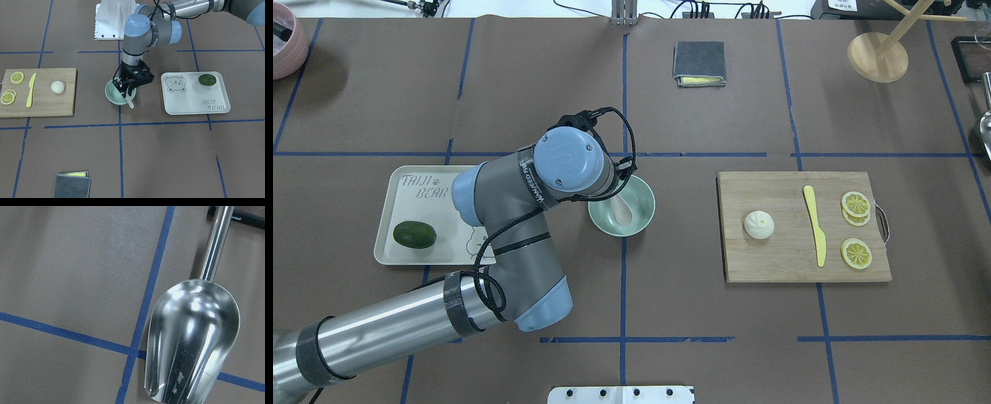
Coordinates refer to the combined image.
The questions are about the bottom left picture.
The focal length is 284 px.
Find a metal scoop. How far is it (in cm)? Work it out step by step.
Location: (191, 343)
Endpoints: (169, 288), (240, 323)
Size in the image = √((240 - 169)² + (323 - 288)²) = 79 px
Actual size ≈ 8.5 cm
Distance from the camera = focal length × actual size / size in the image = 284 × 8.5 / 79 = 30.6 cm
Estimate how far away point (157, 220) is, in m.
0.368
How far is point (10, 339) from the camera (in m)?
0.346
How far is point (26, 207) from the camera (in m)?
0.367
